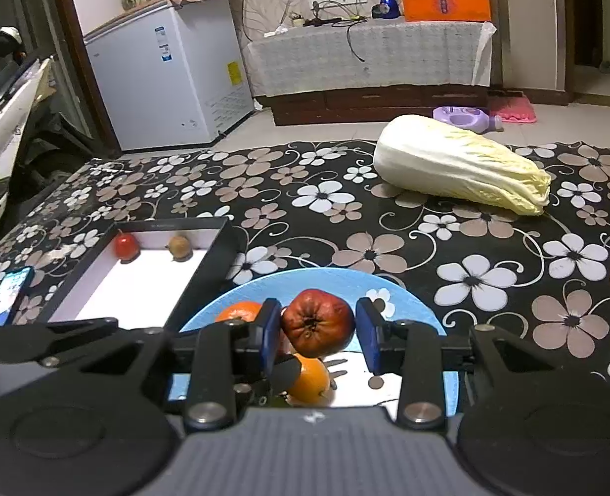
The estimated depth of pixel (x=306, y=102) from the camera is 1.8 m.
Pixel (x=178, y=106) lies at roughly 1.9 m from the camera.
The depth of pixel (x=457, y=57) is 1.4 m.
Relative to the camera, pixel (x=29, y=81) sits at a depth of 1.0 m.
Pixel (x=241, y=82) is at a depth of 2.1 m.
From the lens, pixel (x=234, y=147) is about 1.9 m away.
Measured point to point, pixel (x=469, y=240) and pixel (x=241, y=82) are 2.1 m apart.
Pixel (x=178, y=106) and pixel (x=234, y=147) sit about 0.4 m from each other.
